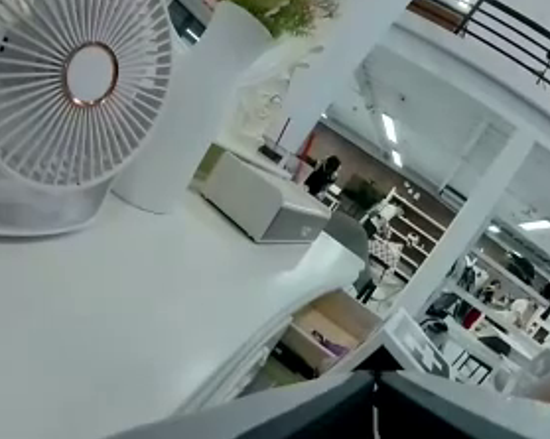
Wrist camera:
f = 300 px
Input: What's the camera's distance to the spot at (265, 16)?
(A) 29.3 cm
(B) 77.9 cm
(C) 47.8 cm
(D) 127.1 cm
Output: (A) 29.3 cm
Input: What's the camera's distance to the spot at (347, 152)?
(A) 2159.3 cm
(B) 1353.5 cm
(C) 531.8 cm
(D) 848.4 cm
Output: (C) 531.8 cm
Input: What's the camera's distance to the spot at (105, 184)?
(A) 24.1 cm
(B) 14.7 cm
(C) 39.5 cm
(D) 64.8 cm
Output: (A) 24.1 cm
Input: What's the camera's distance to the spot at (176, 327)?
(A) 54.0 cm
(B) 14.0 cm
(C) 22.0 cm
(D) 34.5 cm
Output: (C) 22.0 cm
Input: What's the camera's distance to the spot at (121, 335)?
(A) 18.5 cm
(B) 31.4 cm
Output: (A) 18.5 cm
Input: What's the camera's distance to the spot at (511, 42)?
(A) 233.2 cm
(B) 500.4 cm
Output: (A) 233.2 cm
